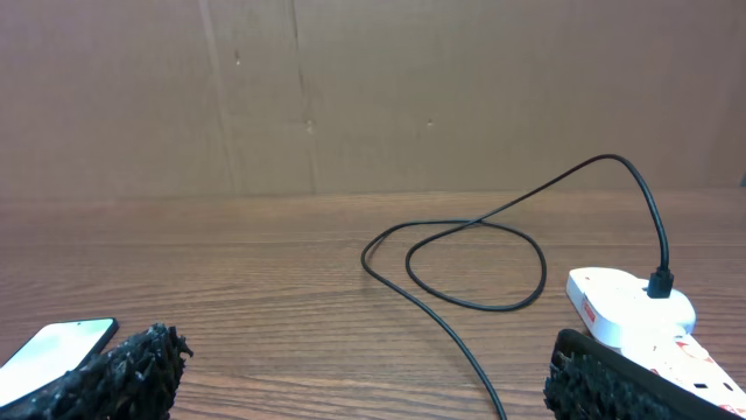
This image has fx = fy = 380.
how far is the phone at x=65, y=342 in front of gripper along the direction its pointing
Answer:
For the fingertips to be even with the phone at x=65, y=342, the arm must advance 19.5 centimetres.
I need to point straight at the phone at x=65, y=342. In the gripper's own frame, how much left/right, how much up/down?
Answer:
The sideways and vertical offset from the gripper's axis to the phone at x=65, y=342 is 28.8 centimetres to the left and 19.1 centimetres down.
